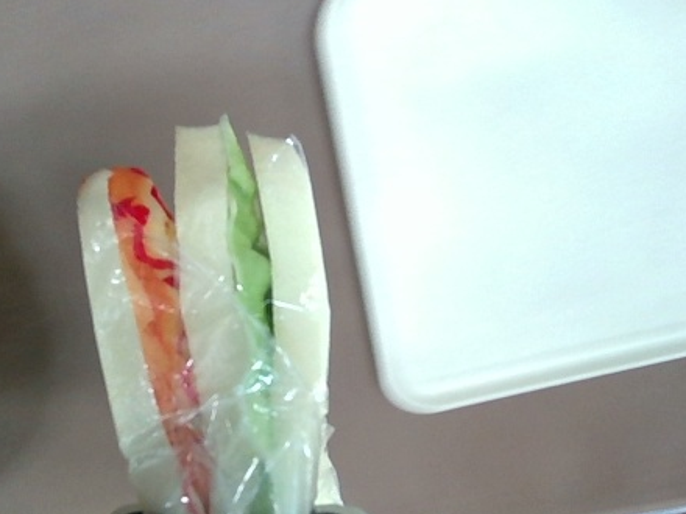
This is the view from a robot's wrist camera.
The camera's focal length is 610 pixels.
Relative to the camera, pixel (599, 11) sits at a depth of 0.326 metres.
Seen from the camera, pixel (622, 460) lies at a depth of 0.450 metres.
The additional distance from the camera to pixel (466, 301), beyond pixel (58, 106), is 0.072 metres.
